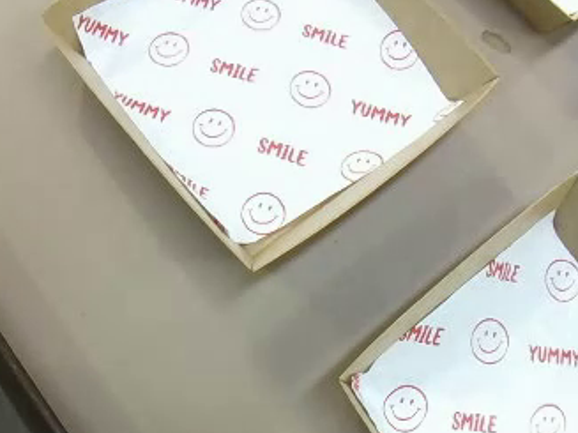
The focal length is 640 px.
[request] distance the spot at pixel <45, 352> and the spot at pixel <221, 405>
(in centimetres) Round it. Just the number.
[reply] 7
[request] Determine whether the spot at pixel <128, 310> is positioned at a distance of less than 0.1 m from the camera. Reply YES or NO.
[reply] NO
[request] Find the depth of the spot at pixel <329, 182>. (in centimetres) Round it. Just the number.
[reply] 27
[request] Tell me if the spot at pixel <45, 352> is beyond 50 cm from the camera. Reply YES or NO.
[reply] NO
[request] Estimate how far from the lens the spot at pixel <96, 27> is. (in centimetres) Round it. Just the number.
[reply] 27
